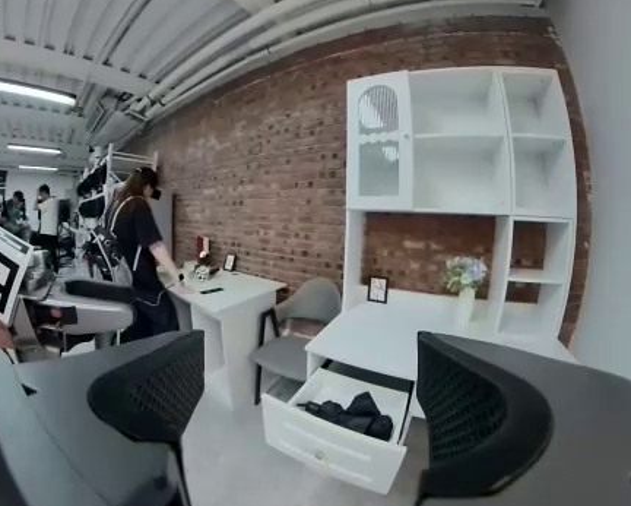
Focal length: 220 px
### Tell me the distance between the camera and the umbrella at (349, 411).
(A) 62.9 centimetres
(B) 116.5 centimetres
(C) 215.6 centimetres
(A)

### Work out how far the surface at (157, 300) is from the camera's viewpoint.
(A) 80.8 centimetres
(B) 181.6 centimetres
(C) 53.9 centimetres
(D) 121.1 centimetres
(D)

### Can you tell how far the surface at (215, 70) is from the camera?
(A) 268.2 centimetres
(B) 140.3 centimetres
(B)

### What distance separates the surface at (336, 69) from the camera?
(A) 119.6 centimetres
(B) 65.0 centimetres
(A)

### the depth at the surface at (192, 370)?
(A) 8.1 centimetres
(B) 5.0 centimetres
(A)

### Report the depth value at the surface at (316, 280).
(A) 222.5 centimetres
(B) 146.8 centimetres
(B)

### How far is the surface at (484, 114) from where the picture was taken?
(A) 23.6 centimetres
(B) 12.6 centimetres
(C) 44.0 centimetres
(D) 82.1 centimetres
(D)

